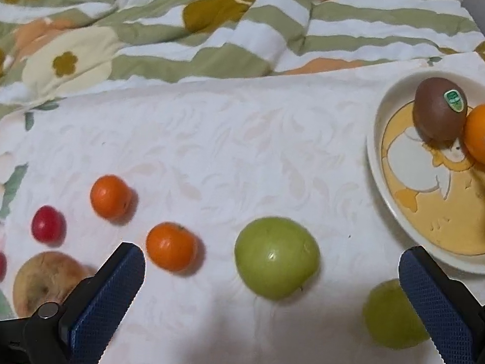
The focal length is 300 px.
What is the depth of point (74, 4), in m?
0.653
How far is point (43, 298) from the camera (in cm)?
13.7
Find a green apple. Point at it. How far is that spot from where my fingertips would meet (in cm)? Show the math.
Where the fingertips would meet: at (274, 238), depth ≈ 13.1 cm
Green apple: at (277, 263), depth ≈ 16.8 cm
Ahead = object depth - fingertip depth = 16.8 - 13.1 = 3.7 cm
Right of the fingertips ≈ 0.2 cm
Down from the fingertips ≈ 2.5 cm
Distance = √(ahead² + right² + down²) = √(3.7² + 0.2² + 2.5²) = 4.5 cm
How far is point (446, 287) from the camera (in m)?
0.076
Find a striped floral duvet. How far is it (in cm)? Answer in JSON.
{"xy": [202, 6], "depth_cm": 60.1}
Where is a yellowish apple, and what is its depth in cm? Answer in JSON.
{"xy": [45, 287], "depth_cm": 14.2}
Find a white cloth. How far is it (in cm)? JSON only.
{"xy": [202, 135], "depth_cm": 26.4}
